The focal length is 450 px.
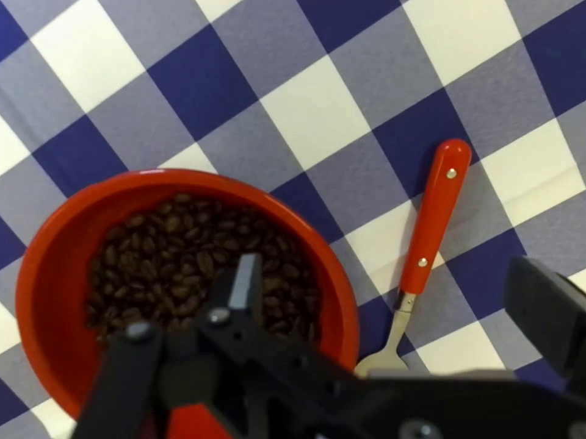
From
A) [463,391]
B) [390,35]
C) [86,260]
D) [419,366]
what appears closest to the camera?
[463,391]

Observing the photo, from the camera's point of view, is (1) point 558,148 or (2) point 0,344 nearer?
(1) point 558,148

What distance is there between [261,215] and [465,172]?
0.109m

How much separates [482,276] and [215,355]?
0.202 meters

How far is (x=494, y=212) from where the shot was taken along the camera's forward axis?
0.816 ft

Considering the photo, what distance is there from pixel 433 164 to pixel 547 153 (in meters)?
0.062

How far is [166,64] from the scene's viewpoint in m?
0.231

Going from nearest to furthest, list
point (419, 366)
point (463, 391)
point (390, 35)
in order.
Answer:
point (463, 391) → point (390, 35) → point (419, 366)

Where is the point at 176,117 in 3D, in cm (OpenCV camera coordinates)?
(-6.2, -5.4, 24.0)

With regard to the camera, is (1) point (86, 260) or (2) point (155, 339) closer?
(2) point (155, 339)

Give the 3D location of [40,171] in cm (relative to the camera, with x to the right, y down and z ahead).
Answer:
(-14.2, -2.7, 25.3)

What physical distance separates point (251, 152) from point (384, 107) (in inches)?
2.95

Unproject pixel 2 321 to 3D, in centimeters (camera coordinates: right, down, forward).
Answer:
(-18.5, 6.5, 28.8)

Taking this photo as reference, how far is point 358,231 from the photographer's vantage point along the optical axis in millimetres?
256

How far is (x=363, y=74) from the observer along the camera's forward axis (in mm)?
228

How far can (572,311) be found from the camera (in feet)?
0.412

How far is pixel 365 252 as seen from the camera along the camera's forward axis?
0.260 metres

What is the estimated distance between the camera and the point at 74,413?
0.235m

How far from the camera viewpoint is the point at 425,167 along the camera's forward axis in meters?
0.242

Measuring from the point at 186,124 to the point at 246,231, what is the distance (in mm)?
66

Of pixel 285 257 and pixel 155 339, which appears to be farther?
pixel 285 257

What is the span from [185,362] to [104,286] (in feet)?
0.539

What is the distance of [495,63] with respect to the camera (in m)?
0.224
